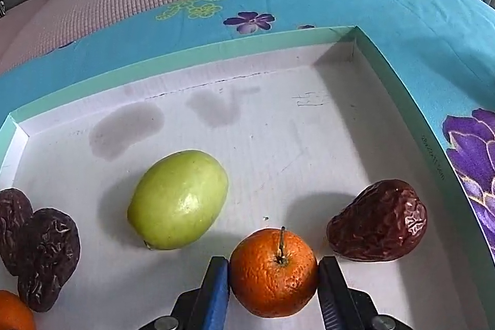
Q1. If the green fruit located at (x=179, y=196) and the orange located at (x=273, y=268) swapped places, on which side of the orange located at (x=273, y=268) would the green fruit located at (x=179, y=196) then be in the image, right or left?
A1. Right

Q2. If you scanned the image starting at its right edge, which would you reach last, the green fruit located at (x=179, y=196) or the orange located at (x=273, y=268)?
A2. The green fruit

